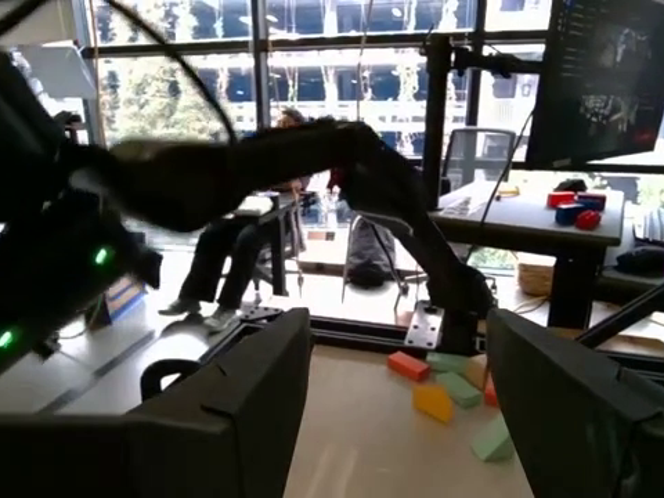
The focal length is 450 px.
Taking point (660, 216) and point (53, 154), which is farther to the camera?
point (660, 216)

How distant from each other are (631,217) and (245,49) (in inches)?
114.18

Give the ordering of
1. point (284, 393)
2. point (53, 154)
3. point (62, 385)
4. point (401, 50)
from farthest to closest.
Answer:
point (401, 50), point (62, 385), point (53, 154), point (284, 393)

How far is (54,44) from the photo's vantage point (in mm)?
3311

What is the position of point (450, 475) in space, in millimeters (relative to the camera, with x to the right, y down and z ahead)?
(129, 246, 477)

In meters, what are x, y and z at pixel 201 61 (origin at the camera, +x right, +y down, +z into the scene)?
(-0.973, -1.398, 3.372)

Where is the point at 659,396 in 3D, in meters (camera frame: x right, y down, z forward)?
(0.047, 0.021, 0.061)

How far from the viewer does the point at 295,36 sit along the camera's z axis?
10.440 ft

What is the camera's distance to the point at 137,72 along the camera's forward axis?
3486 mm

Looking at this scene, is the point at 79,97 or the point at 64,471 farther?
the point at 79,97

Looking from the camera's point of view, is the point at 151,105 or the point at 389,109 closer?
the point at 389,109

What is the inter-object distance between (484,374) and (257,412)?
0.618 metres

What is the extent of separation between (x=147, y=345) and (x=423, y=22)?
269.2 centimetres

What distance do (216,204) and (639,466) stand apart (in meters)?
0.264

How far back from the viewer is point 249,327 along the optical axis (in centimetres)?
79.0

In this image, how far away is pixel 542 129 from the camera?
0.831 meters

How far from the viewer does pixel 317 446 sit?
0.523m

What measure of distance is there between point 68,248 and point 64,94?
3854 mm

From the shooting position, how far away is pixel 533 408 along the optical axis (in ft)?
0.261

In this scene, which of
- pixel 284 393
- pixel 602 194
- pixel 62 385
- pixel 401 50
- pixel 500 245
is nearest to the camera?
pixel 284 393

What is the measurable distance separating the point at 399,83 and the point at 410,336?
273.3cm

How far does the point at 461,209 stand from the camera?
107.0 centimetres

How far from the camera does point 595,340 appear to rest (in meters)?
0.617
